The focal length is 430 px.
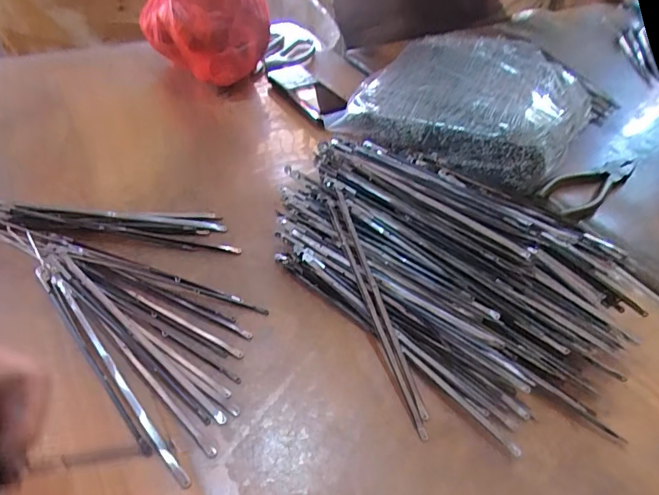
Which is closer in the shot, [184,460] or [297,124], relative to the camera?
[184,460]

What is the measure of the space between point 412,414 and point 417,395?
0.012 metres

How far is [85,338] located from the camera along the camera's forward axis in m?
0.292

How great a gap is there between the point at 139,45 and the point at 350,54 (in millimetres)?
297

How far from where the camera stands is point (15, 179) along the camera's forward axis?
414 millimetres

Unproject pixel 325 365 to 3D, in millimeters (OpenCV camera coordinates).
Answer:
(-3, 80, 296)

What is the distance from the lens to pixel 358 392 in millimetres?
283

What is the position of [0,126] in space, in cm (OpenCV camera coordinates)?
(-31.5, -11.6, 41.7)

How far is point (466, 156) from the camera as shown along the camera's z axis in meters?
0.454

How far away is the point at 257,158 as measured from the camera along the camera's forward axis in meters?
0.590

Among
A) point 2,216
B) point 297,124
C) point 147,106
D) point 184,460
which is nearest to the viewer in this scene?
point 184,460

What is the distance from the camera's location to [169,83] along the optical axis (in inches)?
24.03

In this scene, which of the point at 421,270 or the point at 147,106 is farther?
the point at 147,106

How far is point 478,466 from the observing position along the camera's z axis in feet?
0.857

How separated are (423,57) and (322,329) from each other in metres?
0.367

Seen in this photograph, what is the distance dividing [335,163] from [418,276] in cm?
12.1

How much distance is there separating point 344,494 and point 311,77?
583mm

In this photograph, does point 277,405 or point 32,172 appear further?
point 32,172

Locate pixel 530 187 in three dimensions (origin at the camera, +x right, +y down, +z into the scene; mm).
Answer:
(204, -60, 441)

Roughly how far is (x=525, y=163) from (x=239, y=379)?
0.333 m

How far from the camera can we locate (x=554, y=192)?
0.444 m

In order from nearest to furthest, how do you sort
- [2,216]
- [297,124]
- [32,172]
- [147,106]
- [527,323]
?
[527,323], [2,216], [32,172], [297,124], [147,106]

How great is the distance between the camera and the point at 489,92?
0.476m
